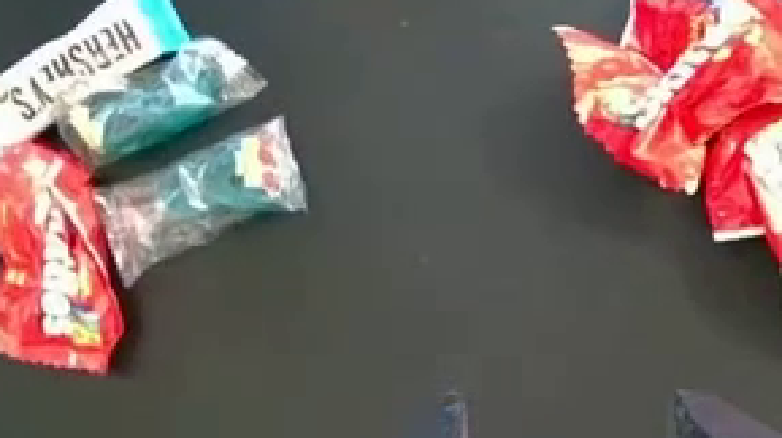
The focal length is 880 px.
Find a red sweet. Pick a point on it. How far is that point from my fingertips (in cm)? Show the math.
Where the fingertips would meet: pixel (580, 427), depth ≈ 10.9 cm
Red sweet: pixel (41, 314), depth ≈ 30.0 cm
Forward = object depth - fingertip depth = 30.0 - 10.9 = 19.1 cm
Right of the fingertips ≈ -16.7 cm
Down from the fingertips ≈ -0.6 cm
Total distance = sqrt(forward^2 + right^2 + down^2) = sqrt(19.1^2 + (-16.7)^2 + (-0.6)^2) = 25.4 cm
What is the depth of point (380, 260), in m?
0.29
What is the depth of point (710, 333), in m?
0.27
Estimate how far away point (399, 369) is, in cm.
28.5
